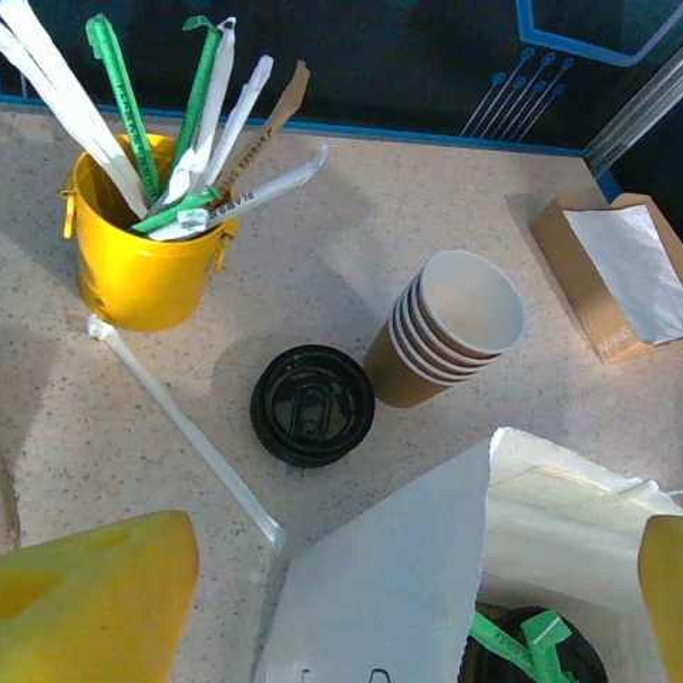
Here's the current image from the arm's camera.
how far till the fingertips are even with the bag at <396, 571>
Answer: 8.5 cm.
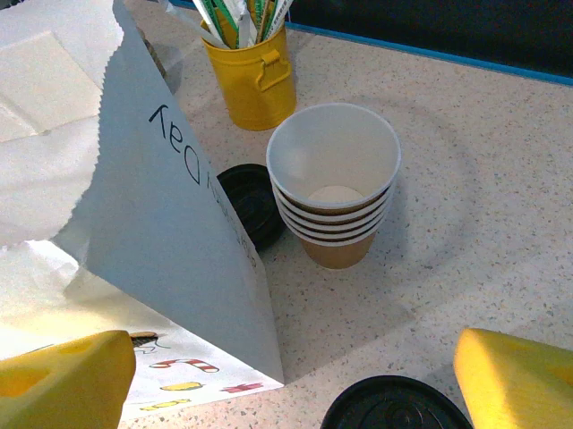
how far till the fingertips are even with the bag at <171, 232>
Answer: 4.4 cm.
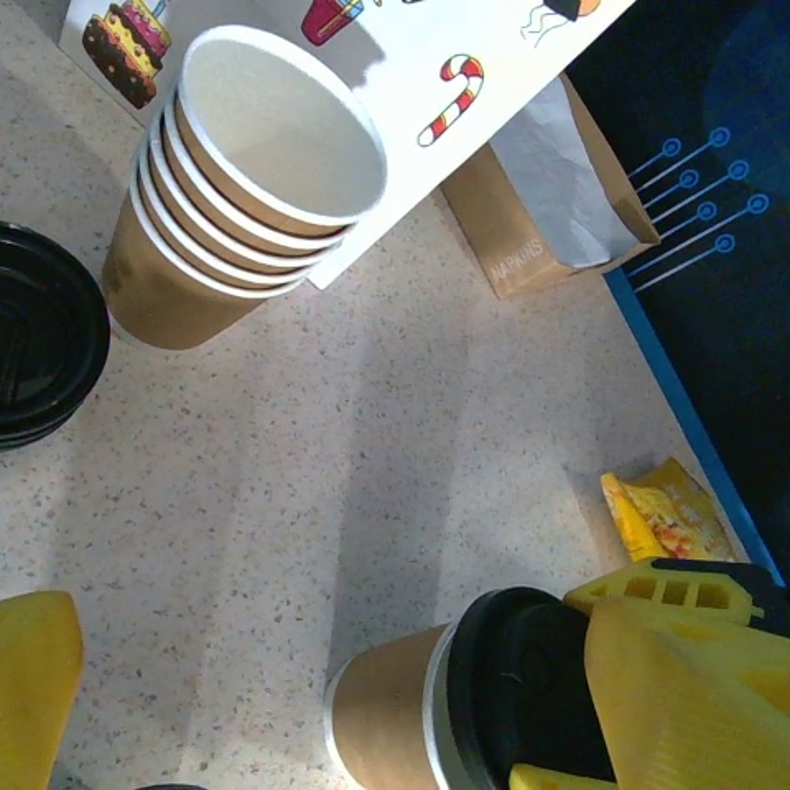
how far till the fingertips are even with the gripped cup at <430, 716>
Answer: 8.5 cm.
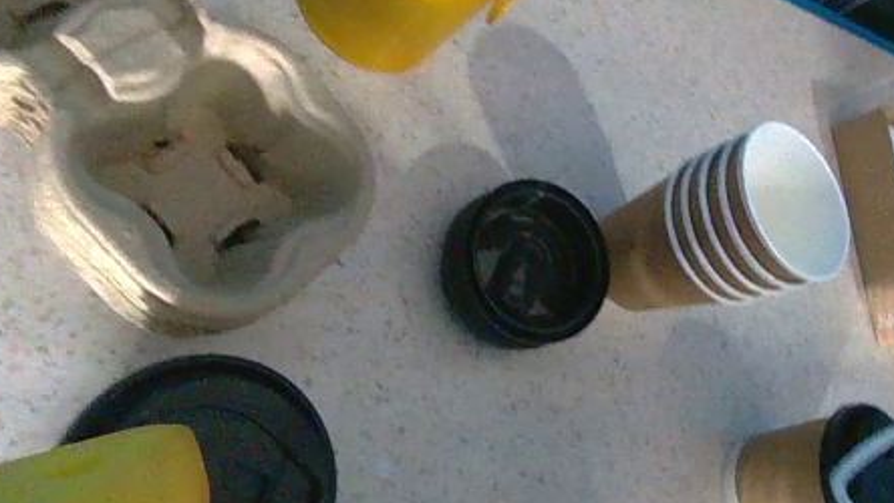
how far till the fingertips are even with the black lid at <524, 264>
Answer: 29.7 cm.
